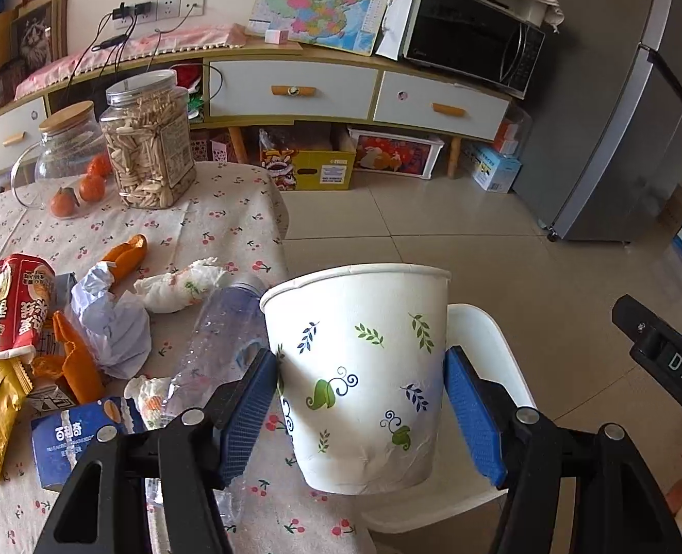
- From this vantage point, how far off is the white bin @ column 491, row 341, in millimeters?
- 345 millimeters.
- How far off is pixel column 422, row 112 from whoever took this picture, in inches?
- 34.4 inches.
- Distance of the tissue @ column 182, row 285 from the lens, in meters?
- 0.225 meters.
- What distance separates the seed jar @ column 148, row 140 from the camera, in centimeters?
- 27.0 centimeters.
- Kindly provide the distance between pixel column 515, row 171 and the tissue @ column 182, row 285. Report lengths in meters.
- 1.255 meters.
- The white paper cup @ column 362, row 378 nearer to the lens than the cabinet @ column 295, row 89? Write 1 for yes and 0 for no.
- 1
